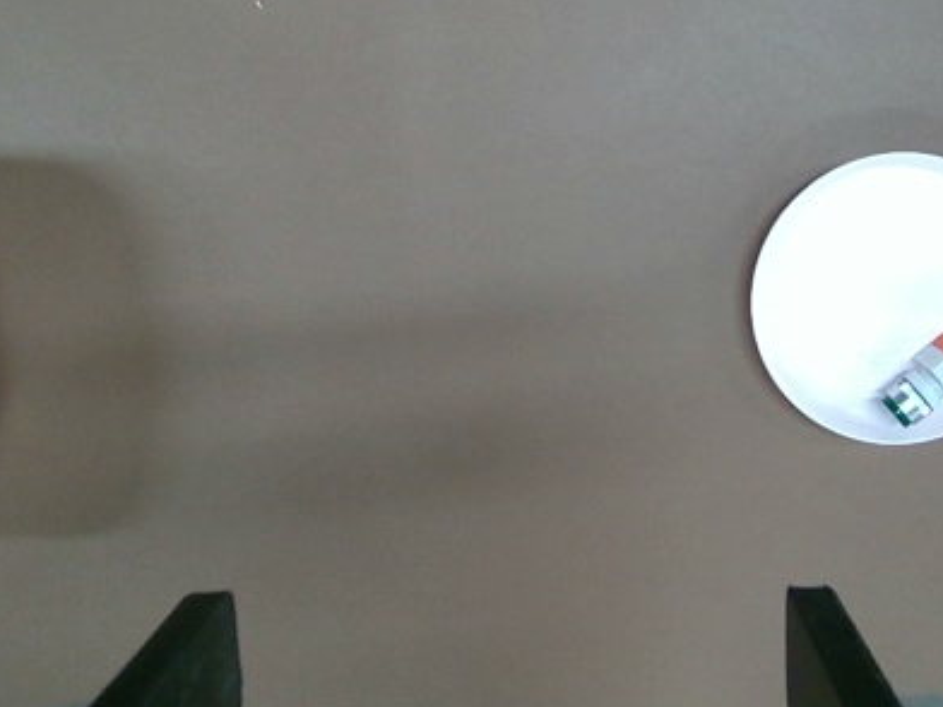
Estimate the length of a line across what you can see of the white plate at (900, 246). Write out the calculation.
Real size: about 18.4 cm
Edge pixels: (899, 152), (899, 443)
Apparent size = 443 - 152 = 291 px
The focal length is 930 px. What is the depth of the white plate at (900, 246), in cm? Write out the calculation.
Depth = focal length * real size / apparent size = 930 * 18.4 / 291 = 58.8 cm
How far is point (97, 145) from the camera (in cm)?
60.4
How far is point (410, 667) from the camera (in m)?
0.639
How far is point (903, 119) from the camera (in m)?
0.586
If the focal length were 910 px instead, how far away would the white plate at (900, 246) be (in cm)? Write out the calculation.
Depth = focal length * real size / apparent size = 910 * 18.4 / 291 = 57.5 cm
